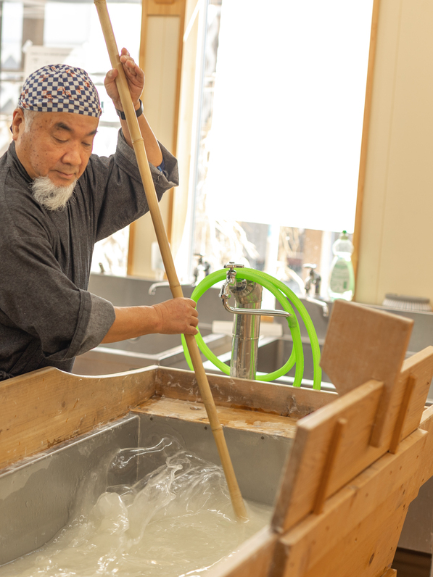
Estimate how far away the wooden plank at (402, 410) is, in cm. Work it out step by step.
Edges: (413, 375), (393, 453)
Physical size ≈ 12.3 cm
Size in the image = sqrt((413 - 393)^2 + (453 - 375)^2) = 81 px
Focal length ≈ 760 px
Distance = focal length * physical size / size in the image = 760 * 12.3 / 81 = 115.4 cm
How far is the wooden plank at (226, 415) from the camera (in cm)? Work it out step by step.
Edges: (138, 404), (295, 431)
Physical size ≈ 35.6 cm
Size in the image = sqrt((295 - 138)^2 + (431 - 404)^2) = 159 px
Distance = focal length * physical size / size in the image = 760 * 35.6 / 159 = 170.2 cm
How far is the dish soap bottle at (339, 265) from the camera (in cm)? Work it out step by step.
Edges: (345, 230), (340, 298)
Physical size ≈ 26.9 cm
Size in the image = sqrt((345 - 340)^2 + (298 - 230)^2) = 68 px
Distance = focal length * physical size / size in the image = 760 * 26.9 / 68 = 300.6 cm
